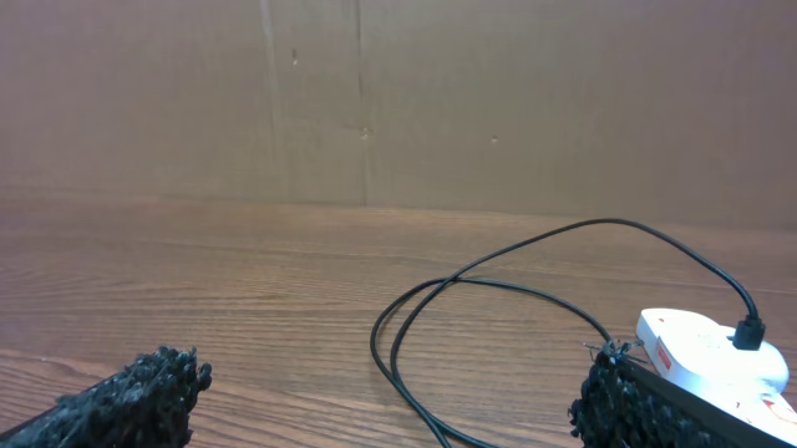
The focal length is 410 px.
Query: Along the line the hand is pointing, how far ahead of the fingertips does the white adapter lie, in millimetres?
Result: 121 mm
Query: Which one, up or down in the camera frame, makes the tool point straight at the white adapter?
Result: Down
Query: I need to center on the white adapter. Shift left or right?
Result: Right
